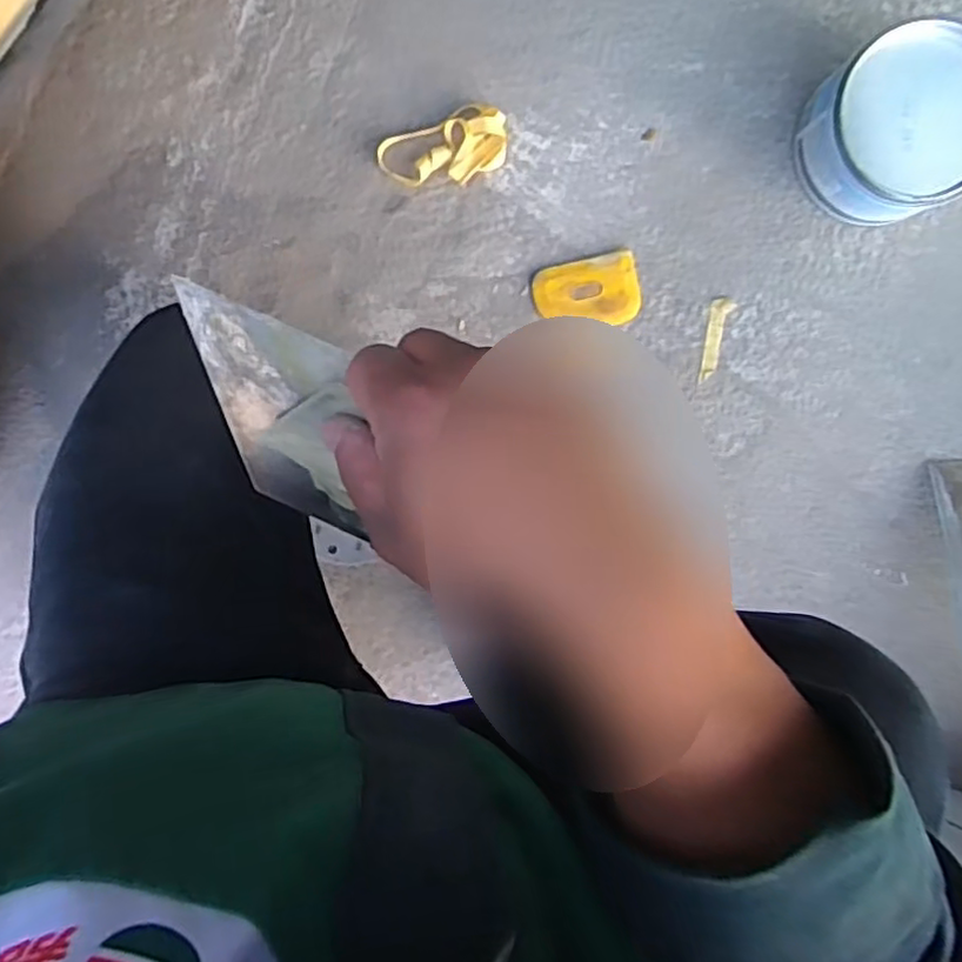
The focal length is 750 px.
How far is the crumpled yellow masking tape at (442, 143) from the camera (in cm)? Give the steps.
Endpoints: (380, 171), (507, 119)
Actual span ≈ 13.1 cm
Apparent span = sqrt((507 - 380)^2 + (171 - 119)^2) = 137 px
Depth = focal length * actual span / apparent span = 750 * 13.1 / 137 = 71.7 cm
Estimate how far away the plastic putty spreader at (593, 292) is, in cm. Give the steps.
Endpoints: (530, 287), (641, 287)
Actual span ≈ 10.9 cm
Apparent span = 641 - 530 = 111 px
Depth = focal length * actual span / apparent span = 750 * 10.9 / 111 = 73.6 cm
